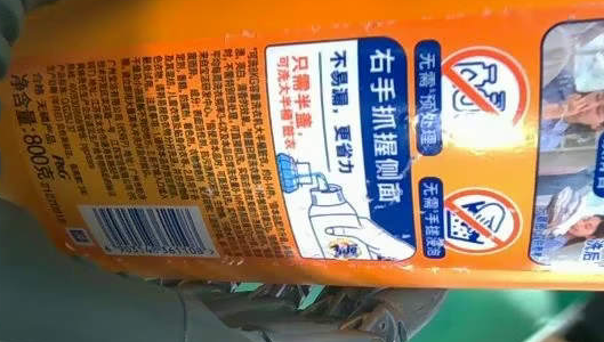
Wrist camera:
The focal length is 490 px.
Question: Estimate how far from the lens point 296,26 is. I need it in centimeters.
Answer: 9.4

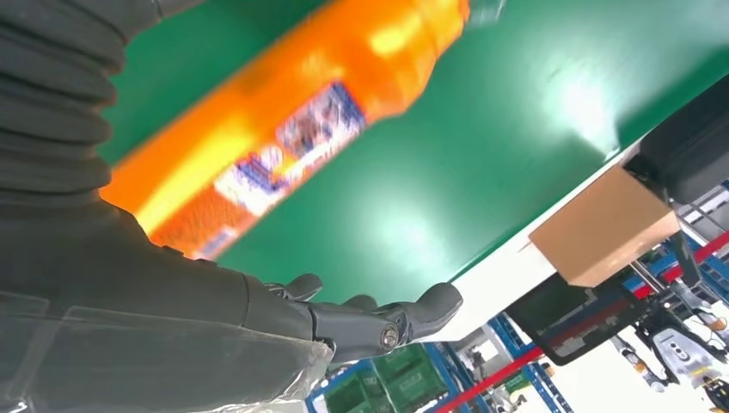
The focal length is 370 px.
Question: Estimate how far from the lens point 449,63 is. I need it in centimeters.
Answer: 31.8

